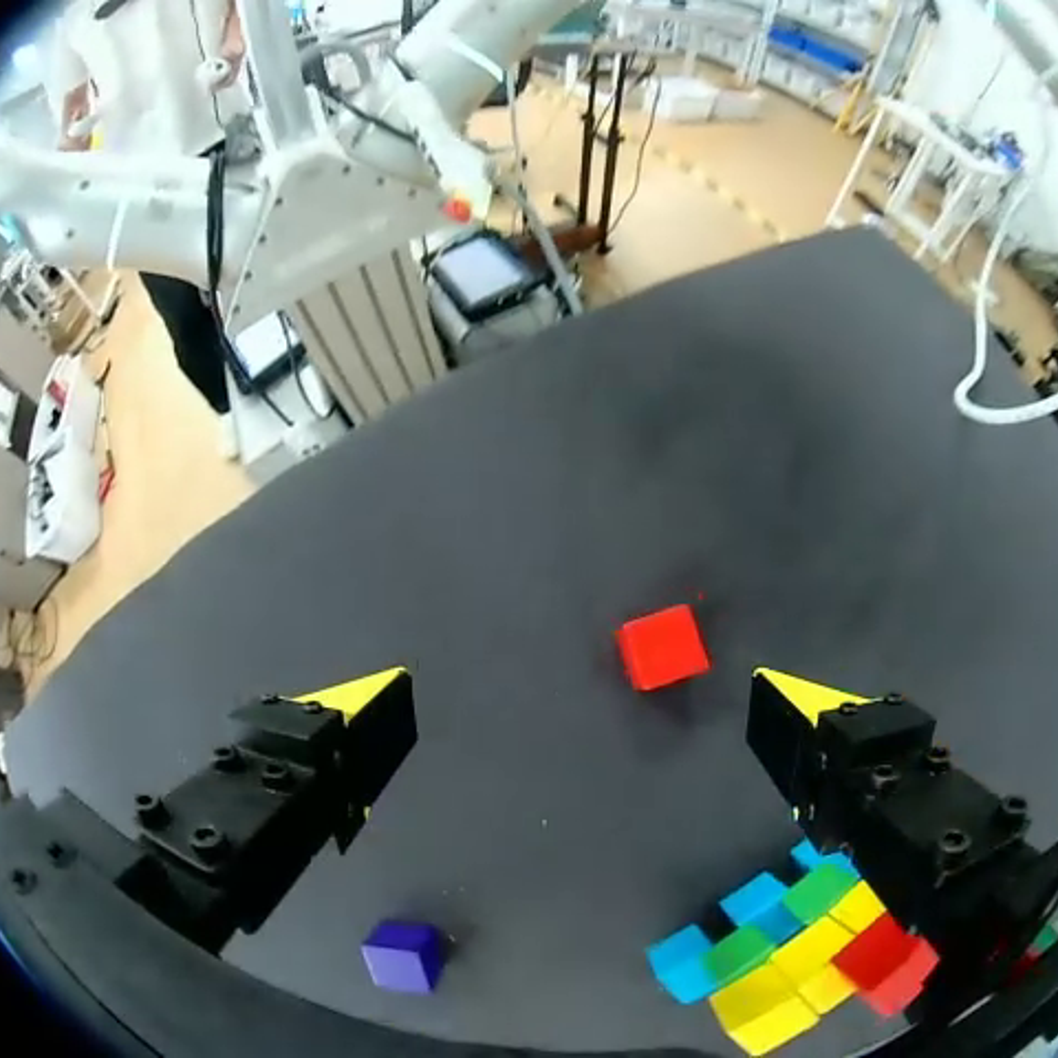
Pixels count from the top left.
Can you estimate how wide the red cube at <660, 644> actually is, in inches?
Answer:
1.3 in
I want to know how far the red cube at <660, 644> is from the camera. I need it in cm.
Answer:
19.0 cm
